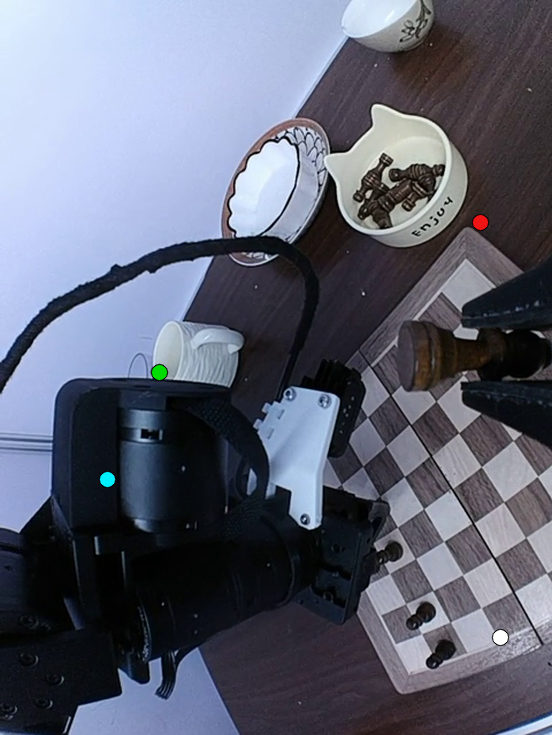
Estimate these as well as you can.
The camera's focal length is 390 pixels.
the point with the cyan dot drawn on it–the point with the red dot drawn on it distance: 32.2cm
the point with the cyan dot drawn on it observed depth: 12.3cm
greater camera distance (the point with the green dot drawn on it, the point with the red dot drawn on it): the point with the green dot drawn on it
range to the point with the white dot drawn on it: 19.7cm
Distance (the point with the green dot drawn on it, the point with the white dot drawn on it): 49.2cm
